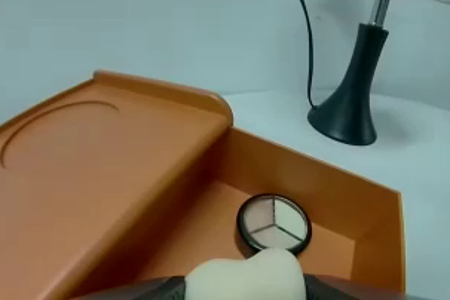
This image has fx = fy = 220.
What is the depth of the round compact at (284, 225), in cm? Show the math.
Real size ≈ 5.1 cm
Edges: (236, 225), (311, 225)
Size in the image = 311 - 236 = 75 px
Distance from the camera = focal length * real size / size in the image = 220 * 5.1 / 75 = 15.0 cm
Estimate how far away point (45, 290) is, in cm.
5.6
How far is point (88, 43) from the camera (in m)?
0.226
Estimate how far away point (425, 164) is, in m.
0.251
